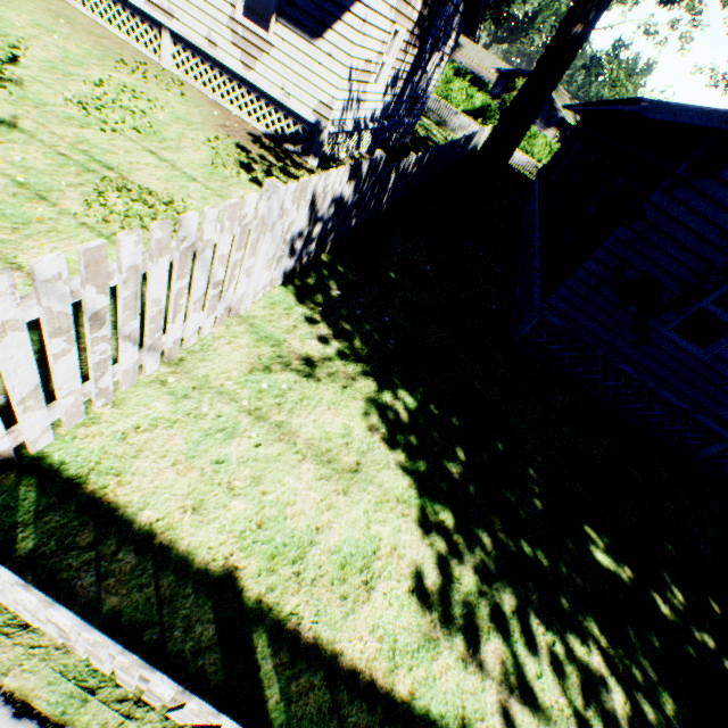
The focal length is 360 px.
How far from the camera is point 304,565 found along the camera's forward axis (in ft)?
11.5

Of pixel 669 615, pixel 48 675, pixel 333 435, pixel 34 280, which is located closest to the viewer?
pixel 34 280

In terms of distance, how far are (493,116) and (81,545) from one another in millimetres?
47661

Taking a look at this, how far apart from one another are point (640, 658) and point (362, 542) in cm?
386

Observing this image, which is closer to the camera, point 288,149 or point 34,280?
point 34,280

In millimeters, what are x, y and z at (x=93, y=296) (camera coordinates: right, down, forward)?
(-1958, -491, 2639)

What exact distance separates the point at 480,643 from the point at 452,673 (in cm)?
48

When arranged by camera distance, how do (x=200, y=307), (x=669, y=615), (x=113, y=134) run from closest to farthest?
(x=200, y=307) → (x=669, y=615) → (x=113, y=134)

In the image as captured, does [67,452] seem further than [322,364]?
No

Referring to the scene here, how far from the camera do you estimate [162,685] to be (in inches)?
66.9

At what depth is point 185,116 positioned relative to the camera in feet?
29.3

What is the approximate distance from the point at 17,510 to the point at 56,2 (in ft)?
47.6

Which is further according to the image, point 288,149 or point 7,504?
point 288,149

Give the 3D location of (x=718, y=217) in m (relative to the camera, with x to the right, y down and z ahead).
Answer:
(5.89, -2.43, 6.05)

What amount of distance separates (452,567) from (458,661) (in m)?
0.85

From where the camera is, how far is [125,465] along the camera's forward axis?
3.41 metres

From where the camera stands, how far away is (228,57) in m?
9.56

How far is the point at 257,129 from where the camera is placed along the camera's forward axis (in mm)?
10461

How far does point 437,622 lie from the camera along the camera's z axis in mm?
3701

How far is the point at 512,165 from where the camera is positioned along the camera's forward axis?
2678cm

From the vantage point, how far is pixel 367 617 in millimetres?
3461

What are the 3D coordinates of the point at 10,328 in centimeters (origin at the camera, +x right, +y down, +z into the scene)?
(-214, -22, 221)

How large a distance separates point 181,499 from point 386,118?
1432cm
